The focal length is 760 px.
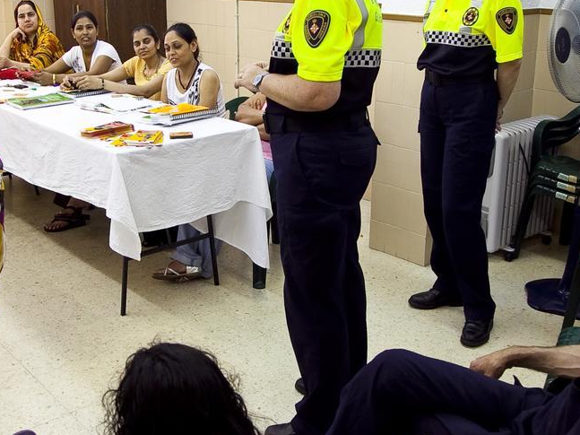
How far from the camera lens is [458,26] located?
2990mm

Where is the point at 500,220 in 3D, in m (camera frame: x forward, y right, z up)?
(3.89, 1.04, -0.01)

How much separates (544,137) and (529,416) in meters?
2.49

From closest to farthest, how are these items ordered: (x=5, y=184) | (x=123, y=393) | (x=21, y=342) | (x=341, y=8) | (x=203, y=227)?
1. (x=123, y=393)
2. (x=341, y=8)
3. (x=21, y=342)
4. (x=203, y=227)
5. (x=5, y=184)

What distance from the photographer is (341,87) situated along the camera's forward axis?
203 centimetres

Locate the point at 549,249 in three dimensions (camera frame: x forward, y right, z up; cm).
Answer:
(412, 135, -17)

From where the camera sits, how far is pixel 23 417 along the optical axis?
253 centimetres

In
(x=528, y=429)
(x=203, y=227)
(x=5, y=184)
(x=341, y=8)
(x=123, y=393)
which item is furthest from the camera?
(x=5, y=184)

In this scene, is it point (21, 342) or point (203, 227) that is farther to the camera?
point (203, 227)

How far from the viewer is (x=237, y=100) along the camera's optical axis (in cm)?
440

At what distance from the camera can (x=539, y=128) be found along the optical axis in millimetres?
3858

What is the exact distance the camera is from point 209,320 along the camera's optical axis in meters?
3.23

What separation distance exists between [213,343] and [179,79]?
155 centimetres

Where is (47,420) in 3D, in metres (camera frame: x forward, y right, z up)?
(2.51, -0.81, -0.68)

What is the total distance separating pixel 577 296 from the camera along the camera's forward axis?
286 cm

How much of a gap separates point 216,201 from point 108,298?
675mm

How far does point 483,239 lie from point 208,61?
11.2 feet

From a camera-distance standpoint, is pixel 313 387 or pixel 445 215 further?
pixel 445 215

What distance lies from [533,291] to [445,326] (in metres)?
0.58

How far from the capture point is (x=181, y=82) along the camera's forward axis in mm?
3921

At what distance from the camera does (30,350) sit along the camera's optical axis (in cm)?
298

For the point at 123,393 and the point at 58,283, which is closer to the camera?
the point at 123,393

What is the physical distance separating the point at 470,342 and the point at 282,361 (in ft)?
2.45
